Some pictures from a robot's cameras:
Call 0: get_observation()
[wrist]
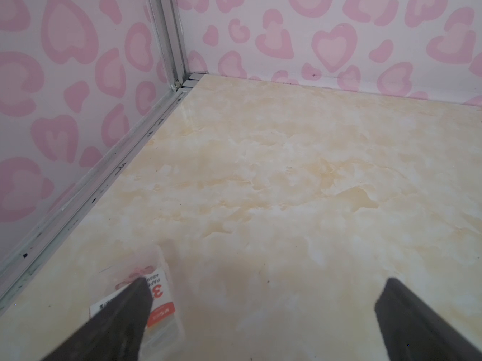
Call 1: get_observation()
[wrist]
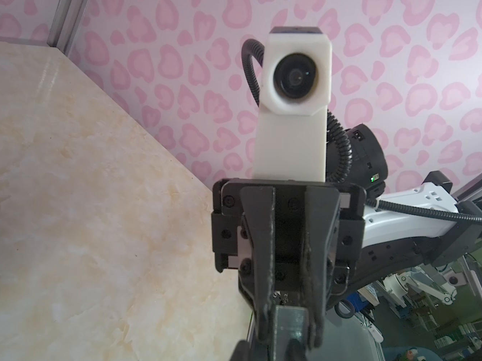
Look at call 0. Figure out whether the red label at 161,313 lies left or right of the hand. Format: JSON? {"value": "left"}
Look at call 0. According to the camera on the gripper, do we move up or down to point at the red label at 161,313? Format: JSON {"value": "down"}
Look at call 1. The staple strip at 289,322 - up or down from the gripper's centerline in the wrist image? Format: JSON {"value": "up"}
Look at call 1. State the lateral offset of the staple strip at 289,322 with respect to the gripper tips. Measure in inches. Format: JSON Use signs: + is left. {"left_in": -0.4}
